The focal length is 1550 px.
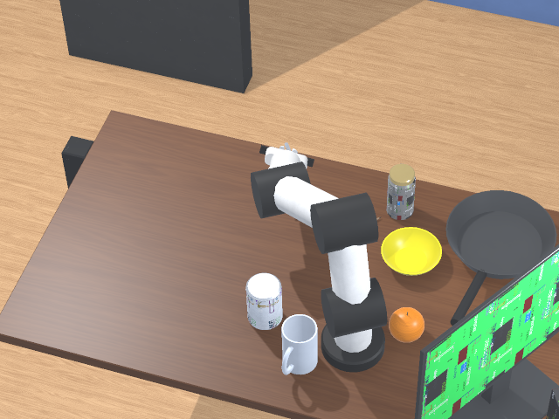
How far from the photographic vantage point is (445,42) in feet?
16.535

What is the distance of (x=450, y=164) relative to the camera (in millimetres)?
4696

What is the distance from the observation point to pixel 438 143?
187.10 inches

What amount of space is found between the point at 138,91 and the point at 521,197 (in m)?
1.821

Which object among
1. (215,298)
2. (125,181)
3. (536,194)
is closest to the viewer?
(215,298)

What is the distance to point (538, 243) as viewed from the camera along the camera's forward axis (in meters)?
3.400

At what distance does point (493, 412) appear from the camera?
3.114 meters

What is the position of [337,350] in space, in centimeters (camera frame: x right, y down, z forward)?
(12.0, 29.1, 319.0)

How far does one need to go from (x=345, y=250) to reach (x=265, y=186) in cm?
28.0

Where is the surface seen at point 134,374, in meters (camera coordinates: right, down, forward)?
(-0.301, 0.343, 3.223)

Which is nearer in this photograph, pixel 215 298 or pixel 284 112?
pixel 215 298

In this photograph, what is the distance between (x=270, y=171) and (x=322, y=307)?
31.0cm

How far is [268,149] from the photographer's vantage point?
341.9 centimetres

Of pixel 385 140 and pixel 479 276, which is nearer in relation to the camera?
pixel 479 276

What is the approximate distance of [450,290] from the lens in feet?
10.916

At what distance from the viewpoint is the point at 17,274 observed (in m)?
4.458

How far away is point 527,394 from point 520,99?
1889 mm
